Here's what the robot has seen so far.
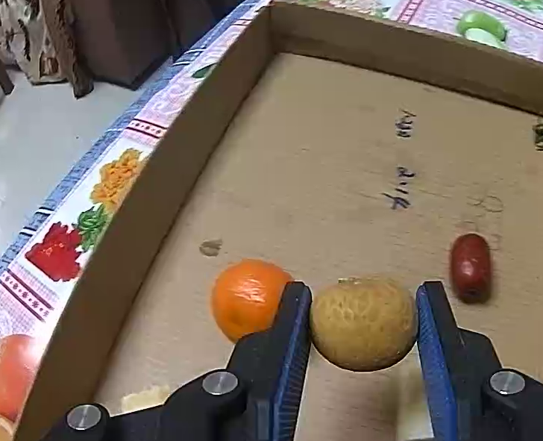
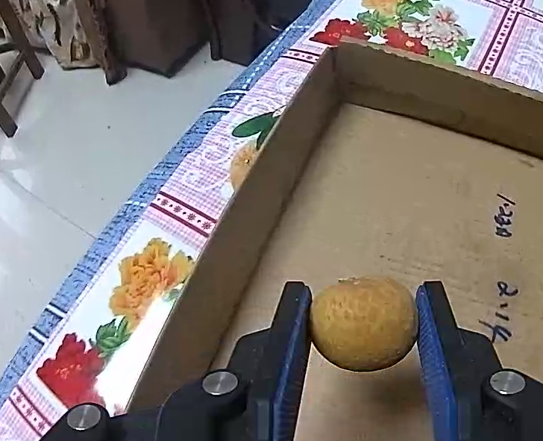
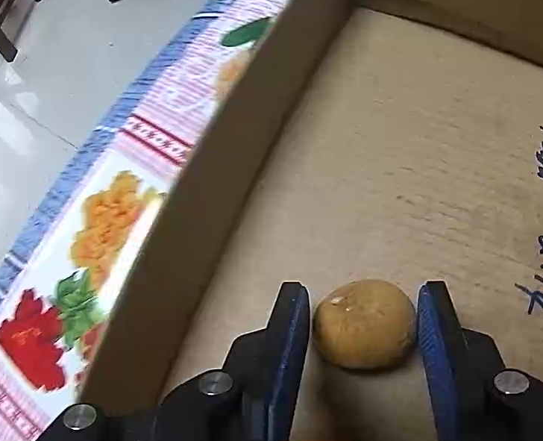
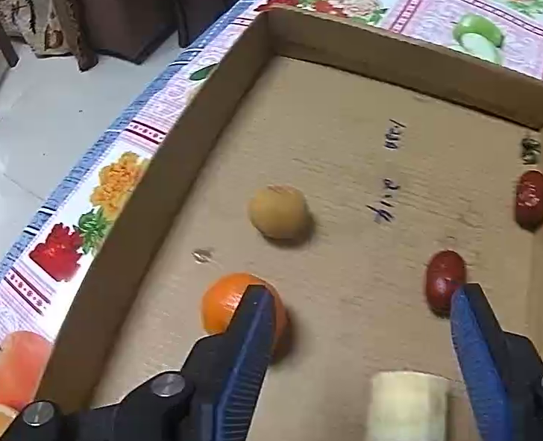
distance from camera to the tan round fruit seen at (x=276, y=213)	22.2cm.
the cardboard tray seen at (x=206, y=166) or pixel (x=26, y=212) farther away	Pixel (x=26, y=212).
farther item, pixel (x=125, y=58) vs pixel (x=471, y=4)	Pixel (x=125, y=58).
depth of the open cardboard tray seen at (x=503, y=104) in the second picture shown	19.3cm.
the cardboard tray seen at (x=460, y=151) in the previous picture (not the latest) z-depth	15.4cm.
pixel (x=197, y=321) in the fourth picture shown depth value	21.7cm.
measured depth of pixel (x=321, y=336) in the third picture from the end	11.4cm.
